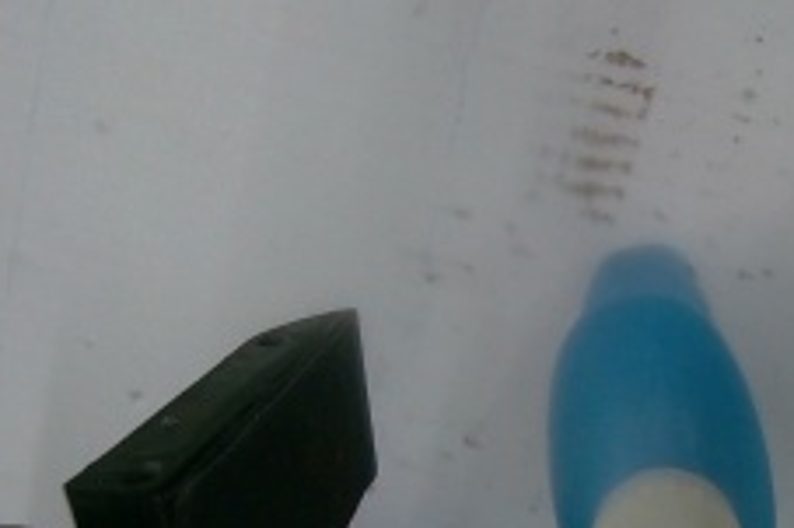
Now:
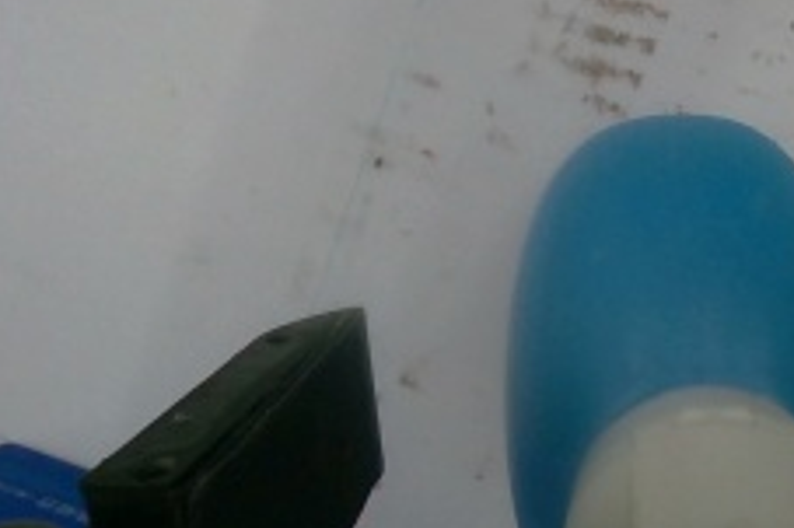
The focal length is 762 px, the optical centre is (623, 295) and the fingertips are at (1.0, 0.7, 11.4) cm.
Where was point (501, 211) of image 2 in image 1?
[528, 304]
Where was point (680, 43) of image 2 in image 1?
[650, 163]
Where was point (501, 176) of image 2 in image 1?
[525, 278]
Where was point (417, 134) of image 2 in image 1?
[457, 253]
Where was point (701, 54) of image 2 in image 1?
[667, 169]
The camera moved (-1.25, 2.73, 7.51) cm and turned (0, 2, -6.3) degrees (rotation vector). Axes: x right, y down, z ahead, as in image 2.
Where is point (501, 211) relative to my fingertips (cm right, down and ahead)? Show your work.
Same point in image 1: (528, 304)
Lens distortion: small
Without the rotation = (528, 304) rotated by (0, -2, 6.3) degrees = (500, 292)
Shift in y = 292 - 211 = 81 px
Pixels from centre = 292 - 295 = -3 px
Depth = (focal length · move down - pixels from centre · move ahead) / shift = (762 · 2.73 - (-3) · 7.51) / 81 = (2080.26 - (-22.53)) / 81 = 2102.79 / 81 = 26.0 cm
Right of the camera = (x - centre x) · depth / focal length = (501 - 623) · 26.0 / 762 = -4.2 cm
Down from the camera = (y - centre y) · depth / focal length = (211 - 295) · 26.0 / 762 = -2.9 cm
Offset = (right, down, depth) - fingertips = (-4.2, -2.9, 26.0) - (1.0, 0.7, 11.4) = (-5.2, -3.6, 14.6) cm
Would closing now pinch that exact spot? no
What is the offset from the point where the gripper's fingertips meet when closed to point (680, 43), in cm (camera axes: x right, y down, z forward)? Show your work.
Same point in image 1: (650, 163)
Lens distortion: small
Without the rotation = (650, 163) rotated by (0, -2, 6.3) degrees = (638, 165)
Shift in y = 165 - 43 = 122 px
Pixels from centre = 165 - 295 = -130 px
Depth = (focal length · move down - pixels from centre · move ahead) / shift = (762 · 2.73 - (-130) · 7.51) / 122 = (2080.26 - (-976.3)) / 122 = 3056.56 / 122 = 25.1 cm
Right of the camera = (x - centre x) · depth / focal length = (680 - 623) · 25.1 / 762 = 1.9 cm
Down from the camera = (y - centre y) · depth / focal length = (43 - 295) · 25.1 / 762 = -8.3 cm
Offset = (right, down, depth) - fingertips = (1.9, -8.3, 25.1) - (1.0, 0.7, 11.4) = (0.9, -9.0, 13.7) cm
Would closing now pinch that exact spot? no
